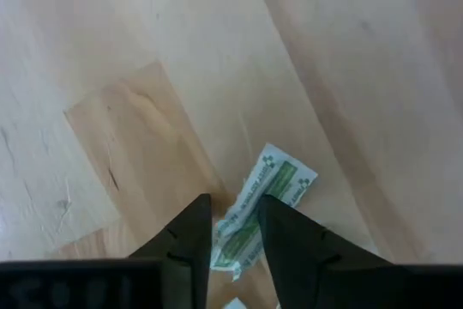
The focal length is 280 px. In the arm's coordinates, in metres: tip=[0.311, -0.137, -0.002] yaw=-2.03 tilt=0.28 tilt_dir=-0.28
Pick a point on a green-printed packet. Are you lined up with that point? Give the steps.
Green-printed packet: pixel (281, 178)
Spot straight below the gripper: (238, 205)
Gap right in the image ≈ 0.014 m
Gap up in the image ≈ 0.012 m
Image right, in the arm's axes = (cos(yaw), sin(yaw)) = (cos(-2.03), sin(-2.03)) = (-0.443, -0.896)
Image up, in the arm's axes = (-sin(yaw), cos(yaw)) = (0.896, -0.443)
Move = gap right × image right + gap up × image up = 0.014 × (-0.443, -0.896) + 0.012 × (0.896, -0.443) = (0.005, -0.018) m
New position = tip + move = (0.311, -0.137) + (0.005, -0.018) = (0.316, -0.155) m
Distance to move = √(0.005² + (-0.018)²) = 0.019 m
Lined up (within 0.02 m)? 0.019 < 0.02, so yes
